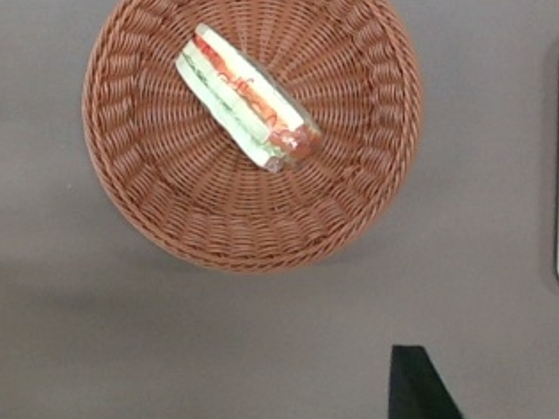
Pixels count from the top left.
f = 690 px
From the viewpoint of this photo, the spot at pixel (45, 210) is 63 centimeters away.
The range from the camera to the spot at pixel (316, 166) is 62 centimeters.
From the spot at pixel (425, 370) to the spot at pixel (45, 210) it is 55 centimeters.
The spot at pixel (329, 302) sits 67 centimeters from the camera.
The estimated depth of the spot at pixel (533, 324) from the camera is 69 centimeters.
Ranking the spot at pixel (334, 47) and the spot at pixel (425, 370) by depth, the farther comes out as the spot at pixel (334, 47).
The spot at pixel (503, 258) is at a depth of 67 centimeters.
